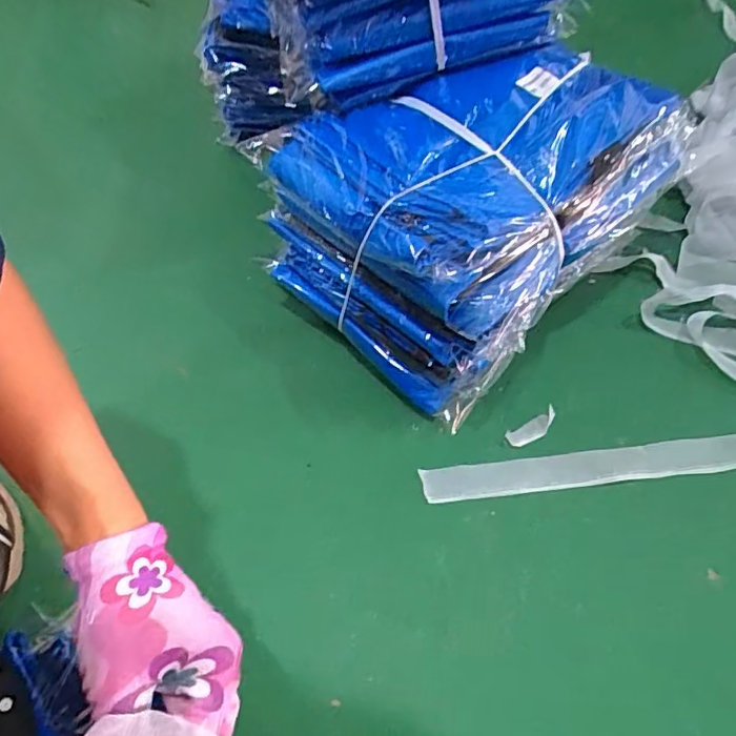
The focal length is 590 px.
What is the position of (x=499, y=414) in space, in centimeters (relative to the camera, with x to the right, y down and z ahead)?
(13.4, 4.8, 60.2)

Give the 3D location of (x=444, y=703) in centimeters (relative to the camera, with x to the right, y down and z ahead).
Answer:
(6.0, 26.3, 46.3)

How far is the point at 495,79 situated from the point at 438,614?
529 millimetres

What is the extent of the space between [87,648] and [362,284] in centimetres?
38.5

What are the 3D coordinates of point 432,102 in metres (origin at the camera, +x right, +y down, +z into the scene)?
(0.065, -0.269, 0.599)

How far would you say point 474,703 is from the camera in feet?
1.514

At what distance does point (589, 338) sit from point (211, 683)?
531 millimetres

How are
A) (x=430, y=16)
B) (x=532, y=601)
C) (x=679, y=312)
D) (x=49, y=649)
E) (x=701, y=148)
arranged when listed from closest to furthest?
1. (x=49, y=649)
2. (x=532, y=601)
3. (x=430, y=16)
4. (x=679, y=312)
5. (x=701, y=148)

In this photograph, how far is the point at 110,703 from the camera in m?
0.267

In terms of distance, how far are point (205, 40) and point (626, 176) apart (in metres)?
0.523

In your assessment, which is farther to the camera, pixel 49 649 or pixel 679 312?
pixel 679 312

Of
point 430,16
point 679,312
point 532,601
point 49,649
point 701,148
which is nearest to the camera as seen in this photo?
point 49,649

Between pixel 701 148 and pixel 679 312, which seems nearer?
pixel 679 312

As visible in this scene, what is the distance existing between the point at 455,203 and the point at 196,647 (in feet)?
1.250

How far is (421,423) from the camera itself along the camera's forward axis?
601mm

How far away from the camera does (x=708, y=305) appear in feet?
2.178

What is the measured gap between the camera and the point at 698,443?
583 mm

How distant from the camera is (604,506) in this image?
1.810 feet

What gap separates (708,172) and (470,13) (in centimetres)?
38.1

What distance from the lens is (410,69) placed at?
23.59 inches

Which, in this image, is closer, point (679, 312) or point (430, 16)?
point (430, 16)

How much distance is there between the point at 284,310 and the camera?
69.3 cm

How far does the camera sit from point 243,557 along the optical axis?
1.758ft
